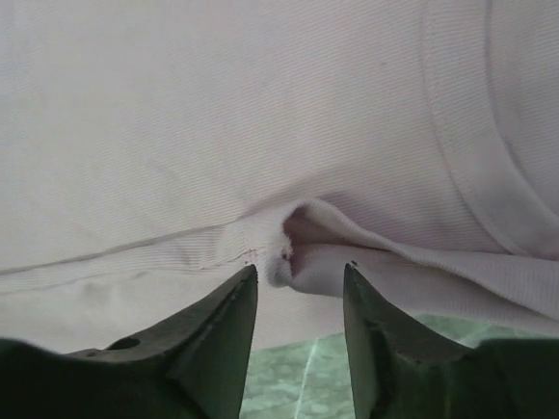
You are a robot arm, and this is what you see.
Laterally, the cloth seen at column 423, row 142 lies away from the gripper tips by 5.5cm right.
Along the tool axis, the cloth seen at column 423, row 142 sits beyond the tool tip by 5.8cm.
